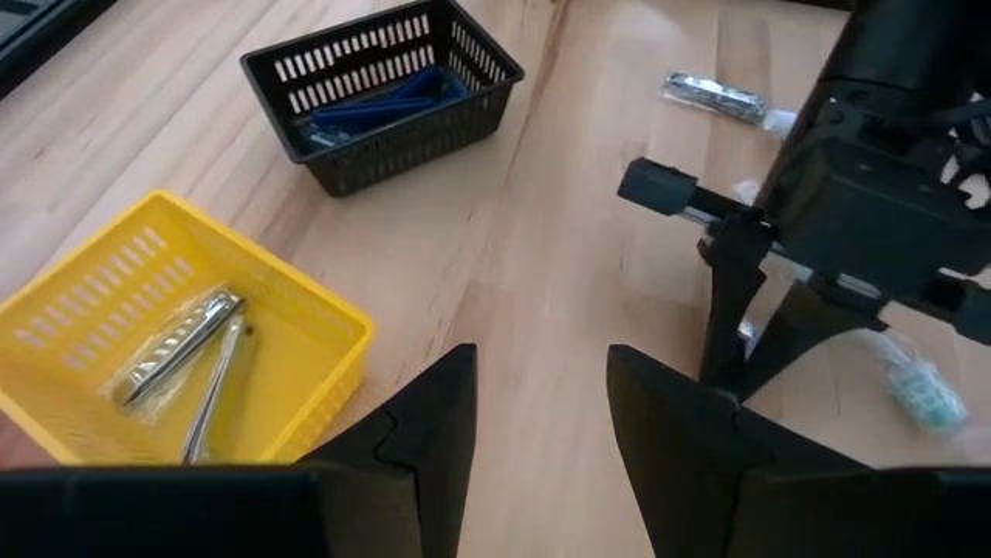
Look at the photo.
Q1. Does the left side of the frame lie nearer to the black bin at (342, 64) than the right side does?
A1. yes

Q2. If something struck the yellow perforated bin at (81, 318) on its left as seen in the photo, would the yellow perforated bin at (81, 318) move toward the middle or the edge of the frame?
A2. the middle

